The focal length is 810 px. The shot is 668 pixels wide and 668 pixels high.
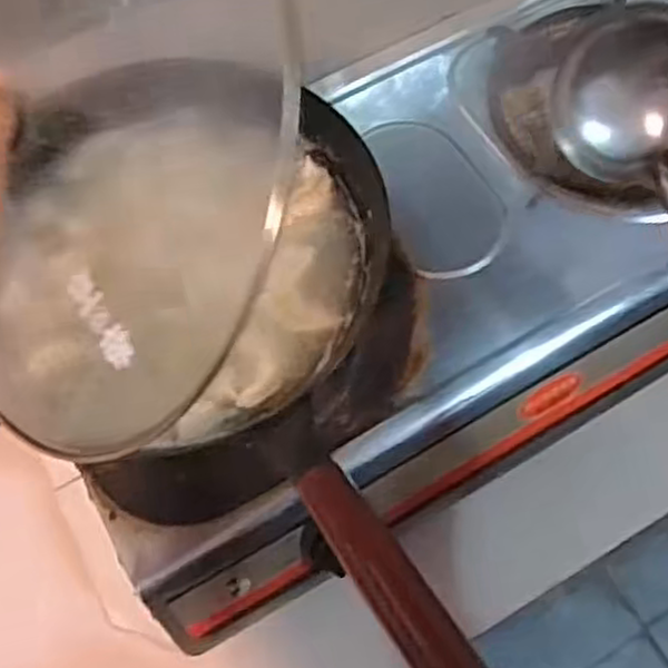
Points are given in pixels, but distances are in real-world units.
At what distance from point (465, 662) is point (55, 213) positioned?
44.4 cm

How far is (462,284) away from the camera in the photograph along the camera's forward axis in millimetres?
677

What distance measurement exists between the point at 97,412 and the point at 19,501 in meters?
0.245

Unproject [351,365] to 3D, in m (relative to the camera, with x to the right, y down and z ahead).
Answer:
(0.015, 0.025, 0.639)

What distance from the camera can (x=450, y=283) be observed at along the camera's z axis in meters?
0.673

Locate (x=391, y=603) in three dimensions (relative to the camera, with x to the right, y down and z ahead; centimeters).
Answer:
(3.1, 14.0, 42.0)

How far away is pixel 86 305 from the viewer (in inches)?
14.71

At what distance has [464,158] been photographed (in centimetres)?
74.6

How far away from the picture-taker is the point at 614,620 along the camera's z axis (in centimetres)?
128.4

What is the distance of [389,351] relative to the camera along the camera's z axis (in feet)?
2.149

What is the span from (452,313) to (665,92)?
285 millimetres

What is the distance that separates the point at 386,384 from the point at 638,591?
85.8cm

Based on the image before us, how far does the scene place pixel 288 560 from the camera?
24.57 inches

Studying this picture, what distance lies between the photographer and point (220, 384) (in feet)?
1.836

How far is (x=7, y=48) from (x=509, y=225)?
0.441 metres

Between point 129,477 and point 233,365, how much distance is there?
13.0cm

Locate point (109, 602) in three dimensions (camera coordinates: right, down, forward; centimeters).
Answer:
(-18.6, 22.6, 68.9)

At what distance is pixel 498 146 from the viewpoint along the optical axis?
727 mm
